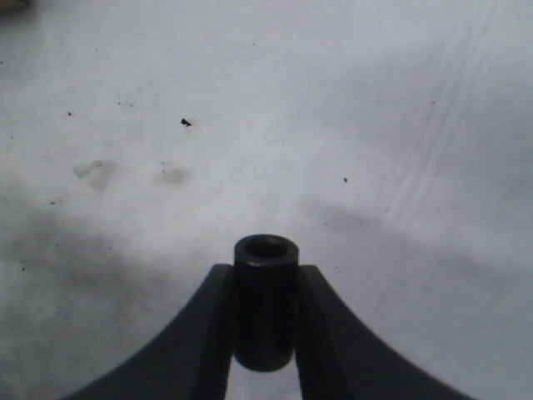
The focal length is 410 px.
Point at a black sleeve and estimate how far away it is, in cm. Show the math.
Location: (264, 313)
Opposite edges: (266, 234), (266, 371)
Apparent size = 371 - 234 = 137 px
Physical size ≈ 3.6 cm
Distance = focal length × physical size / apparent size = 410 × 3.6 / 137 = 10.8 cm
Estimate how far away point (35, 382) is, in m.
0.188
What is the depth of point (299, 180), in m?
0.168
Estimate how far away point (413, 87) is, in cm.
16.0
